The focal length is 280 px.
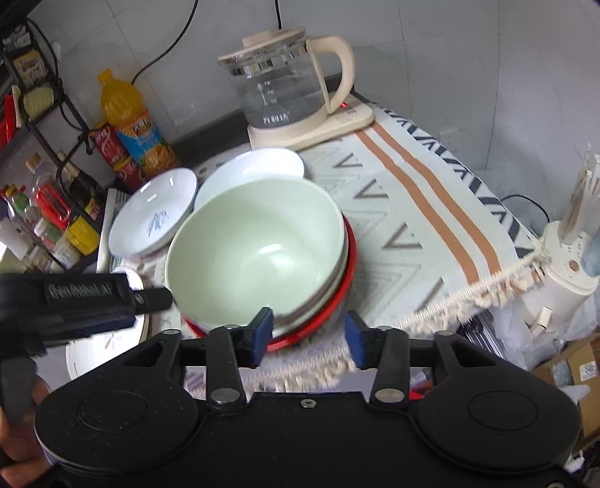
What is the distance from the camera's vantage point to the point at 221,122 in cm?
55.3

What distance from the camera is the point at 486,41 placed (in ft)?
1.771

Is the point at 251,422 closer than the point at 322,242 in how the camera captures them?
Yes

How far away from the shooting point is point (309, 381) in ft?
0.860

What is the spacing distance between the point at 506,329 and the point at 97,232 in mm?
947

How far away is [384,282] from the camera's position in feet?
0.922

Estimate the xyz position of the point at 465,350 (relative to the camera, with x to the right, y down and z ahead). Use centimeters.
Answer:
(5.0, 3.2, 7.4)

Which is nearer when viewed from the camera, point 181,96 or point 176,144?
point 181,96

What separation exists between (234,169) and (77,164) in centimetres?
41.2

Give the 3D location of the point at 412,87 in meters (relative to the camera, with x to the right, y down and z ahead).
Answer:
(0.281, -0.434, 0.631)

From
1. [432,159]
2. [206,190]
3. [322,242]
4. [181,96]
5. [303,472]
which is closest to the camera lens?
[303,472]

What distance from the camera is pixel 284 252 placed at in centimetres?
28.2

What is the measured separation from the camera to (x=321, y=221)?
0.241m

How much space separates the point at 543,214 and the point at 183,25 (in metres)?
1.171

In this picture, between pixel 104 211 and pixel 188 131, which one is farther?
pixel 188 131

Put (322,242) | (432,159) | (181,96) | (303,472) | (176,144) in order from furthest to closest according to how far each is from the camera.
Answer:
(176,144)
(181,96)
(432,159)
(322,242)
(303,472)

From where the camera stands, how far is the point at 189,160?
1.794ft

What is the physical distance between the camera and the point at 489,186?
2.809ft

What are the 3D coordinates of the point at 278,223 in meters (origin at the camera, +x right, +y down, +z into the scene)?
(-0.030, -0.023, 0.277)

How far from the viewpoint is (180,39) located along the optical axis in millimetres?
395

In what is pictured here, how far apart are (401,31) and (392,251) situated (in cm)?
58.4

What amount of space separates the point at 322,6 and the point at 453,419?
0.664 metres

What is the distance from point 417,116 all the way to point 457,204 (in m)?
0.531
